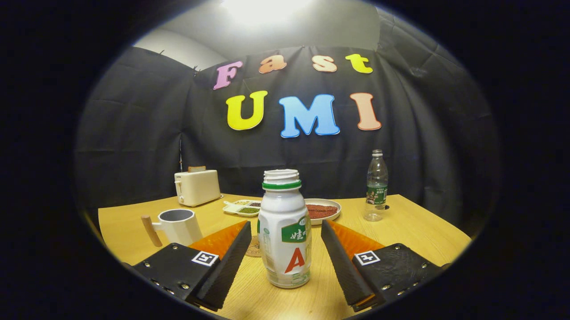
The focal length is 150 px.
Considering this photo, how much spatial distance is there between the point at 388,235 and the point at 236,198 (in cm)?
66.2

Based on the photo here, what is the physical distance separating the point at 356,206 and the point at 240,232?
0.487m

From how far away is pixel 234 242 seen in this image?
95 mm

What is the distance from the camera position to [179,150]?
44.06 inches

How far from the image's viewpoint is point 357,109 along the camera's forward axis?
0.764 meters

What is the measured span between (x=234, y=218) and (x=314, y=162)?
1.860 feet

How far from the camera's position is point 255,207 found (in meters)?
0.502

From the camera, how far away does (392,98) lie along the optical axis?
2.226 feet

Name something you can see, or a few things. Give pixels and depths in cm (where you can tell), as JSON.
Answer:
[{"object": "table", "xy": [401, 222], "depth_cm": 29.2}, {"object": "coaster", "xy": [254, 247], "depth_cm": 25.5}, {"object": "bottle", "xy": [285, 229]}, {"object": "cup", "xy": [177, 226], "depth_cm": 16.7}]

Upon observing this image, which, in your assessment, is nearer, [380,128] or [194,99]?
[380,128]

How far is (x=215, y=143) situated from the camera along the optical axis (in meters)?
1.021

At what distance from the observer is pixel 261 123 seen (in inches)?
36.16

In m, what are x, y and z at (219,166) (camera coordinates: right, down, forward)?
(-0.516, 0.010, 1.009)

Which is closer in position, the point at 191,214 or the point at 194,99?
the point at 191,214

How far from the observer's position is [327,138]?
816 mm

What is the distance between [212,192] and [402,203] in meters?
0.877

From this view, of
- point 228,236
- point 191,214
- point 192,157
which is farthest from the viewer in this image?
point 192,157

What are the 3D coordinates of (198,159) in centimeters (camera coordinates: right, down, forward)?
(-76.0, -5.7, 106.9)
